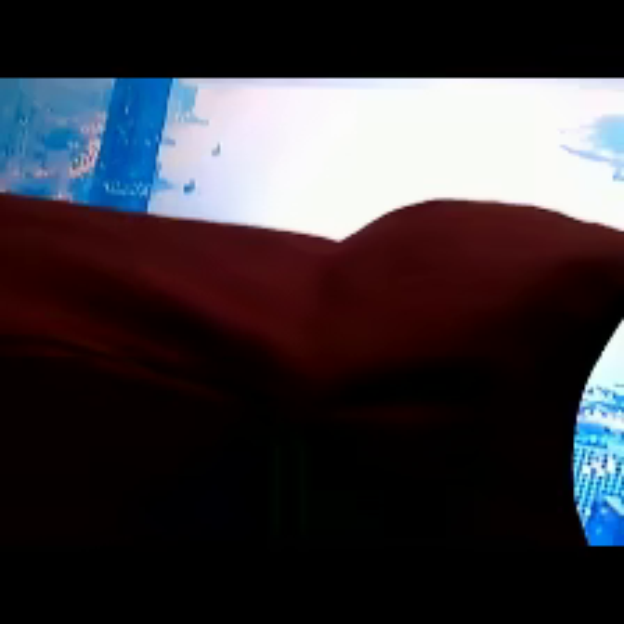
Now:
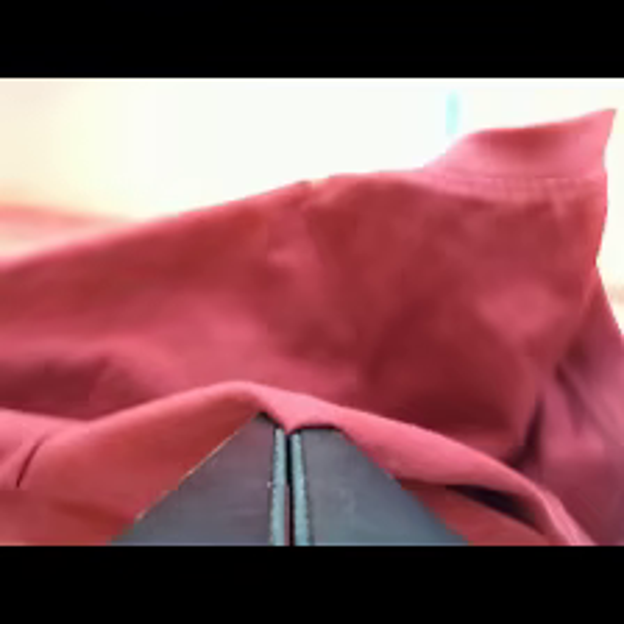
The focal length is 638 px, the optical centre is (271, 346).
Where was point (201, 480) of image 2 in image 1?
on the gripper
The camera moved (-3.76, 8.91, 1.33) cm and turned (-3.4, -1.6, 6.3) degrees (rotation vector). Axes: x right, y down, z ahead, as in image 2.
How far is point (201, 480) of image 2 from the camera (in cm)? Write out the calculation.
Match in image 1: it moves with the camera, so can't triangulate
Estimated depth ≈ 11.6 cm
